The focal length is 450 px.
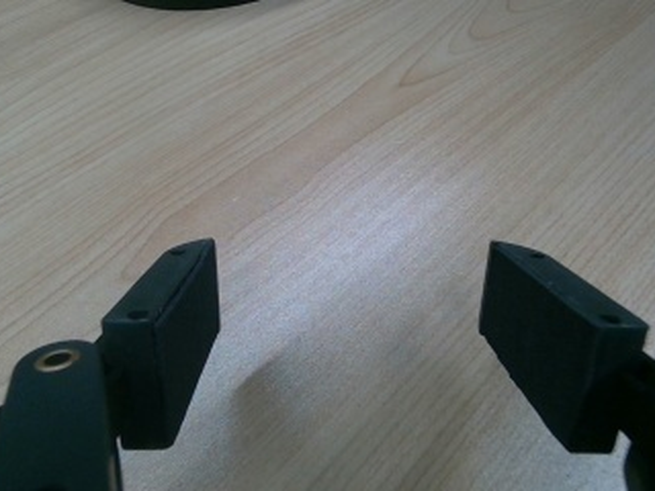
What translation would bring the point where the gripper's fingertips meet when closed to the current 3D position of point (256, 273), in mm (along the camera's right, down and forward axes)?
(-26, 1, 20)

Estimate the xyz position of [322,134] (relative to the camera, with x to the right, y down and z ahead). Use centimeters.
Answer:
(-0.2, -4.2, 16.8)

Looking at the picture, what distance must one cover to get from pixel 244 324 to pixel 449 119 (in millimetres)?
109

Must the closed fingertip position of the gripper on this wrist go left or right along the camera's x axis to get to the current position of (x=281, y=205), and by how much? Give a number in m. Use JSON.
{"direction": "left", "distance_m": 0.020}

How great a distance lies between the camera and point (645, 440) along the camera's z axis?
0.210 ft

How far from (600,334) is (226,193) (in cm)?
11.8

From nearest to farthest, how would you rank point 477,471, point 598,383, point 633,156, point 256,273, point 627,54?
point 598,383
point 477,471
point 256,273
point 633,156
point 627,54

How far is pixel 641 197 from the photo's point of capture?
146 millimetres

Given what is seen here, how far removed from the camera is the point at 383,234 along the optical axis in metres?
0.141

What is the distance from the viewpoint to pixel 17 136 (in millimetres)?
172

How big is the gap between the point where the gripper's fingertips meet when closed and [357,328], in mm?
18

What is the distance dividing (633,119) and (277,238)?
138 mm

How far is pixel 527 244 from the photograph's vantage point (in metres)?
0.137

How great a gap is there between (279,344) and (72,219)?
85mm

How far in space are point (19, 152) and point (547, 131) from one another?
19.9 centimetres

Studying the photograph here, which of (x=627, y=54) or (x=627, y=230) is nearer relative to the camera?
(x=627, y=230)

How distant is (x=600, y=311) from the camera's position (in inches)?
2.79

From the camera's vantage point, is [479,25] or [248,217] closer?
[248,217]

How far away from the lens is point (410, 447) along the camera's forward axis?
0.106 m

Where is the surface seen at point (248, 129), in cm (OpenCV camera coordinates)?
(-3.1, -4.5, 17.0)

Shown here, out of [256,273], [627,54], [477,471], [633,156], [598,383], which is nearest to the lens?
[598,383]

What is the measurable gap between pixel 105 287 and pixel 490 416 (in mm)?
113

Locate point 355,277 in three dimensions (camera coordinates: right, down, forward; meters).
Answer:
(0.008, 0.009, 0.132)

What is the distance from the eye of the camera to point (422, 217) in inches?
5.69

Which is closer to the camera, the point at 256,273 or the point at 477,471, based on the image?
the point at 477,471

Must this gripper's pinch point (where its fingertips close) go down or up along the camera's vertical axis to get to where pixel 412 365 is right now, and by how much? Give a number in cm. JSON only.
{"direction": "down", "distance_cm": 2.4}

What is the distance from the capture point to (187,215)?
0.147 metres
